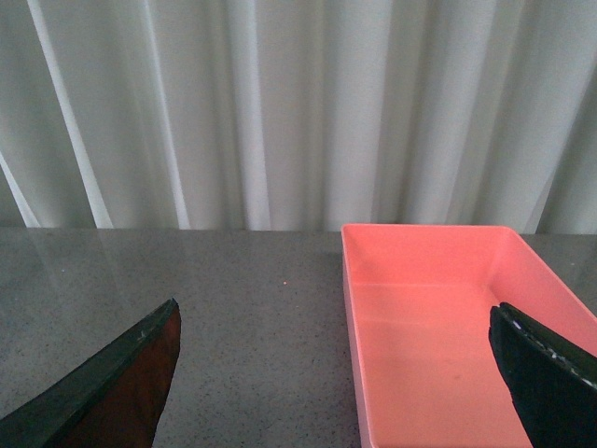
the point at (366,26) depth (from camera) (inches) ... 21
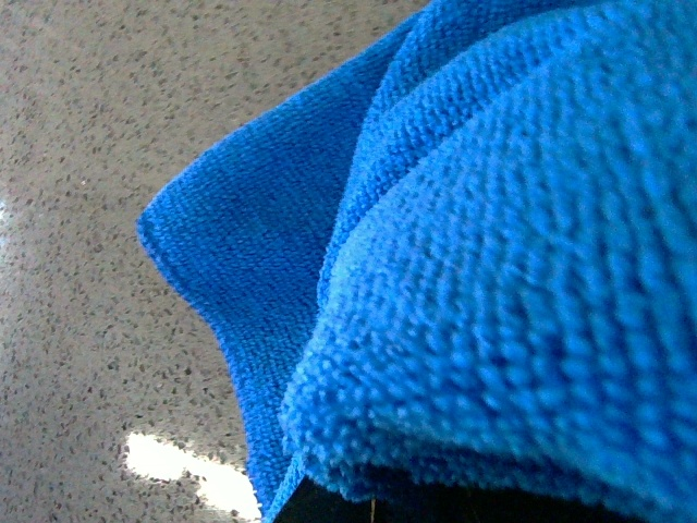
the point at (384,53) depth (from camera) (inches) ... 5
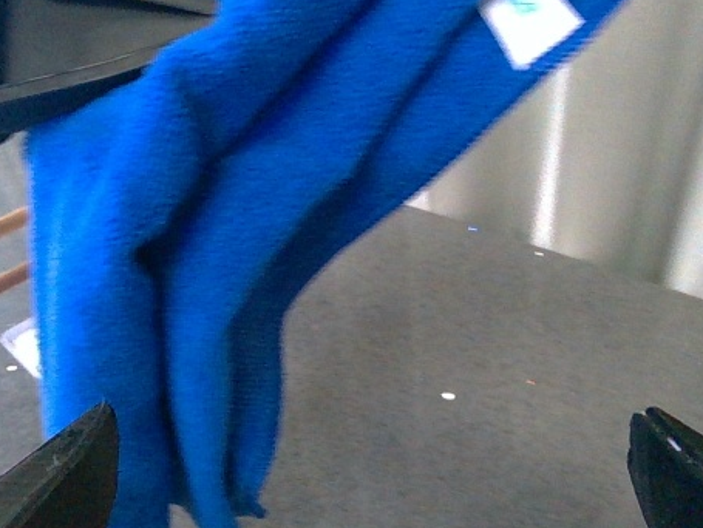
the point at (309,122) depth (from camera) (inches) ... 5
